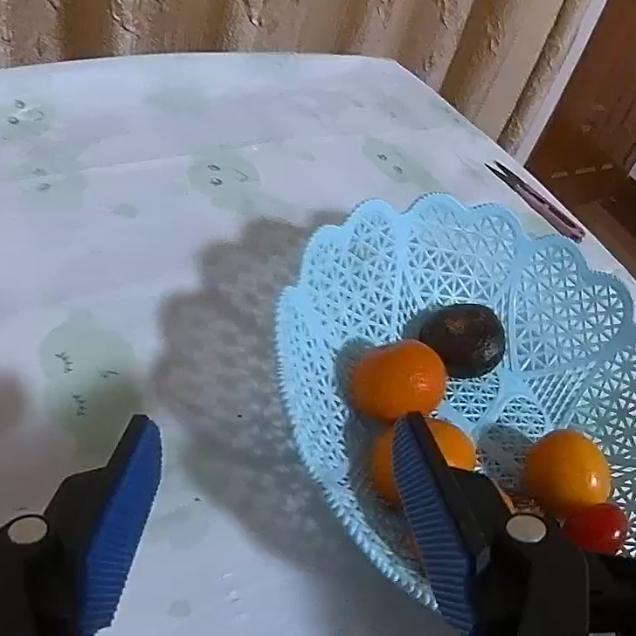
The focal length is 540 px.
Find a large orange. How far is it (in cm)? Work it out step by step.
Position in the image: (396, 379)
Endpoints: (351, 390), (445, 370)
Apparent size = sqrt((445 - 351)^2 + (390 - 370)^2) = 96 px
Physical size: about 4.0 cm
Depth = focal length * physical size / apparent size = 540 * 4.0 / 96 = 22.5 cm
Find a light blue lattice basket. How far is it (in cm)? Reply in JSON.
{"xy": [580, 367], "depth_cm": 25.6}
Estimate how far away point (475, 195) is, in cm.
38.4
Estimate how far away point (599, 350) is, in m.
0.253
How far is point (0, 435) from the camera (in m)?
0.188
